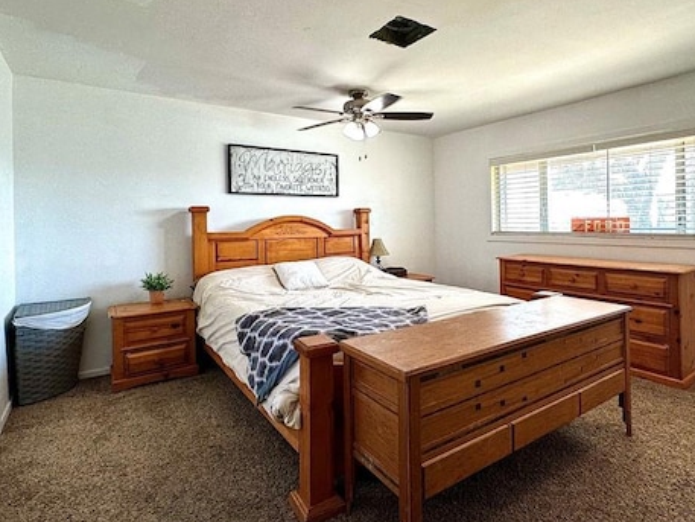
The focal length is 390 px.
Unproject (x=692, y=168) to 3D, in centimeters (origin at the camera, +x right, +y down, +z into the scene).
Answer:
(287, -78, 309)

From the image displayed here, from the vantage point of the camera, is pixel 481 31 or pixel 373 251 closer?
pixel 481 31

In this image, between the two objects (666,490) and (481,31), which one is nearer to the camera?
(666,490)

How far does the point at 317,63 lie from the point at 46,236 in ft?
8.44

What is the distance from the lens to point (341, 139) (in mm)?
4546

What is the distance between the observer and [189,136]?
3710mm

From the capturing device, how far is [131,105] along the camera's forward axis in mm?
3454

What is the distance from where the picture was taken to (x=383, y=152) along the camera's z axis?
16.2 ft

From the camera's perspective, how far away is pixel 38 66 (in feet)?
9.42

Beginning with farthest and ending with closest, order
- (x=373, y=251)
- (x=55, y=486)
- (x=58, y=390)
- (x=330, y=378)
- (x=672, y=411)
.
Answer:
(x=373, y=251), (x=58, y=390), (x=672, y=411), (x=55, y=486), (x=330, y=378)

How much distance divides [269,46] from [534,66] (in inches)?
77.0

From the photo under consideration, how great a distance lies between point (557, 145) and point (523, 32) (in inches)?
78.5

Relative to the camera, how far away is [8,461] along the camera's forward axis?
7.55 feet

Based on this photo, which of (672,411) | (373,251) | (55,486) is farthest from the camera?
(373,251)

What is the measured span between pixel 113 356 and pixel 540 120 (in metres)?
4.60

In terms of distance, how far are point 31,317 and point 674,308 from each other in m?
4.61

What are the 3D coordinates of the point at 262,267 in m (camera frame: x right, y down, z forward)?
(-0.80, 0.03, 3.82)

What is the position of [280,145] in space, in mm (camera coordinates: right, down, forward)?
(-712, -1265, 4156)

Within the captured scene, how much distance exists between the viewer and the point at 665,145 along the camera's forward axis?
3.21 metres

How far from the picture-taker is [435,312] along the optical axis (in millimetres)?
2524

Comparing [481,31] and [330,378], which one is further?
[481,31]

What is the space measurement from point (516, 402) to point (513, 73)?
2.48 metres

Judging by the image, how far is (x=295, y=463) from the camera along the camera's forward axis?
2.22 metres
